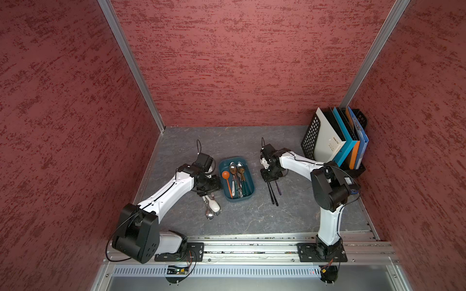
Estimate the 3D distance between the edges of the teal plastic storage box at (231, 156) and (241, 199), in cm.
23.8
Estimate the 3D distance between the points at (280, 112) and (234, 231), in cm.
77.3
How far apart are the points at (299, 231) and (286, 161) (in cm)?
37.9
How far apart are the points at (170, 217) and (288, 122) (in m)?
0.930
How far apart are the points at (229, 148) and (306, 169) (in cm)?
61.1
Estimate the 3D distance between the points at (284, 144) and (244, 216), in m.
0.535
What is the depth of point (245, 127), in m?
1.244
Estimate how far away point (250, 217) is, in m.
0.853
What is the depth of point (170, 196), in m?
0.497
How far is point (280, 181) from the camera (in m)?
0.977
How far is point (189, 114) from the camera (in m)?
1.187
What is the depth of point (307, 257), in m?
0.740
